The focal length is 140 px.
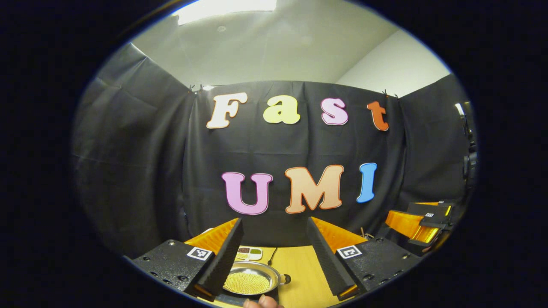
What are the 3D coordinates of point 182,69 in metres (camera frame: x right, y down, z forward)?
(-1.580, -1.693, 1.466)

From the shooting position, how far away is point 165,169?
0.637 metres

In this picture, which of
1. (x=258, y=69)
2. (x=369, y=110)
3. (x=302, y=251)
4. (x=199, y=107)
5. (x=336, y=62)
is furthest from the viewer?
(x=258, y=69)

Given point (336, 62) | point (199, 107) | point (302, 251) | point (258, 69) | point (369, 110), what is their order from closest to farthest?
1. point (302, 251)
2. point (369, 110)
3. point (199, 107)
4. point (336, 62)
5. point (258, 69)

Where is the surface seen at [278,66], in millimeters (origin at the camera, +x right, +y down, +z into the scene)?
(71, -1530, 1650)

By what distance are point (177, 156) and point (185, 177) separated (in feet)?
0.554

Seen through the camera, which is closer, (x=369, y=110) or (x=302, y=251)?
(x=302, y=251)

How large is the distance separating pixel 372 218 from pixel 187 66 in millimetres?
3167

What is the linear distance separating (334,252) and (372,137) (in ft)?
3.124

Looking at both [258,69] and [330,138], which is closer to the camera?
[330,138]

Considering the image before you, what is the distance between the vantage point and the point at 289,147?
0.773 meters

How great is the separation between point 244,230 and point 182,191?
0.524 m

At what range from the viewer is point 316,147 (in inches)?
30.10

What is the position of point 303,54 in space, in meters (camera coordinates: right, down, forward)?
(0.407, -1.611, 1.377)

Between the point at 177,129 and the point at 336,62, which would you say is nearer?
the point at 177,129

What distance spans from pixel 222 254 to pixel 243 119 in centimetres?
85.2

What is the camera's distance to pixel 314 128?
78.5 centimetres

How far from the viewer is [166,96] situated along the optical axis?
0.618 meters

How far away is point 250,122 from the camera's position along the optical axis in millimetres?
821

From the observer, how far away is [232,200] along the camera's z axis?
0.760m

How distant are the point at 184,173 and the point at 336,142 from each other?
1.019 m

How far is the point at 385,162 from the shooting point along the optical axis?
72.8cm

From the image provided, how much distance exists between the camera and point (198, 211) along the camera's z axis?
30.10 inches
